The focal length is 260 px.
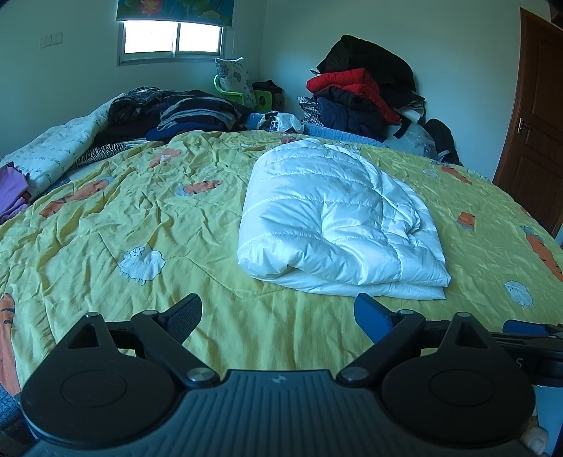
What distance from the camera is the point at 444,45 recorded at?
1445 millimetres

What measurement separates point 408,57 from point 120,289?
2538 millimetres

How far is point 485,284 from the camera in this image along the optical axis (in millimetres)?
316

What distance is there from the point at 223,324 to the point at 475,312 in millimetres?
324

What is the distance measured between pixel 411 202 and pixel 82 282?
47.4cm

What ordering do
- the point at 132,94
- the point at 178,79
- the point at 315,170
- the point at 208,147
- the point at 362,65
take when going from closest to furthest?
the point at 315,170, the point at 208,147, the point at 132,94, the point at 362,65, the point at 178,79

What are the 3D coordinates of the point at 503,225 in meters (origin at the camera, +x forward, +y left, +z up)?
(0.497, -0.588, 0.024)

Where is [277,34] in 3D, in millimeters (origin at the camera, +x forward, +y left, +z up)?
(2327, 10, 2245)

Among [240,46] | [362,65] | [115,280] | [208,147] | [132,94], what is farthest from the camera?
[240,46]

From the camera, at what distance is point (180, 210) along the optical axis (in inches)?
16.42

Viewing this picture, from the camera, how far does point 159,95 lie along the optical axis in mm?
898

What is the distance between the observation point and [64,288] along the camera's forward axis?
240mm

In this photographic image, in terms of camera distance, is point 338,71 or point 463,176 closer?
point 463,176

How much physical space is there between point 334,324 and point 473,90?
7.853 ft

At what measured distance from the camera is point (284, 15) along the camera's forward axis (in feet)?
7.09

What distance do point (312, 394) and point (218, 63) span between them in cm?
246.2

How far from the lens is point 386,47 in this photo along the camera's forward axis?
177.0 centimetres

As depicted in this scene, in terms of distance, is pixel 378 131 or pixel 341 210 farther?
pixel 378 131

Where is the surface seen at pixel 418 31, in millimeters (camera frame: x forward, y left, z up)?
(1518, -1221, 1772)

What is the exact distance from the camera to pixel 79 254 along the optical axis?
292mm

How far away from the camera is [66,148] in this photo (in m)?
0.63

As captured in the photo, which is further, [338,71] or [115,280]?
[338,71]

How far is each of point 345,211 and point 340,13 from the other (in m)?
2.68
